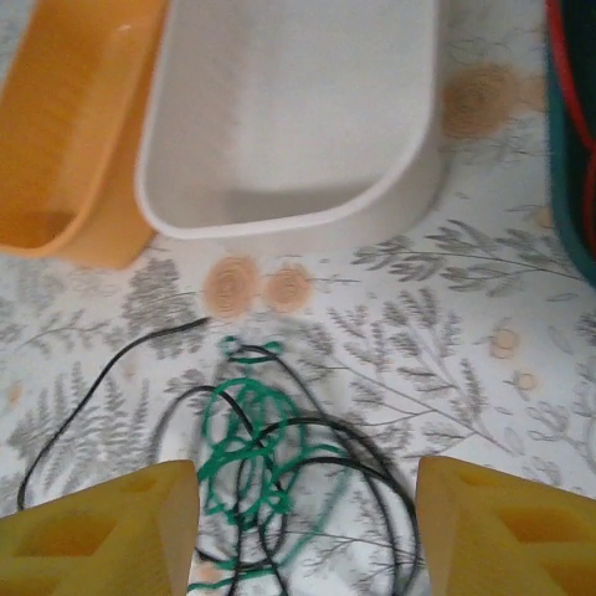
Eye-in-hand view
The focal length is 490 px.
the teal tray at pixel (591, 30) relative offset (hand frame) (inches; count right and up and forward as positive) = [+5, +4, +7]
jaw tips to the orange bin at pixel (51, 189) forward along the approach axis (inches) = 13
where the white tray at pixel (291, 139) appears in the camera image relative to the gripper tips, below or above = above
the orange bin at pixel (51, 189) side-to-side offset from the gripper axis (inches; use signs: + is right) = -8
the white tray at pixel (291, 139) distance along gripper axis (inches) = 10
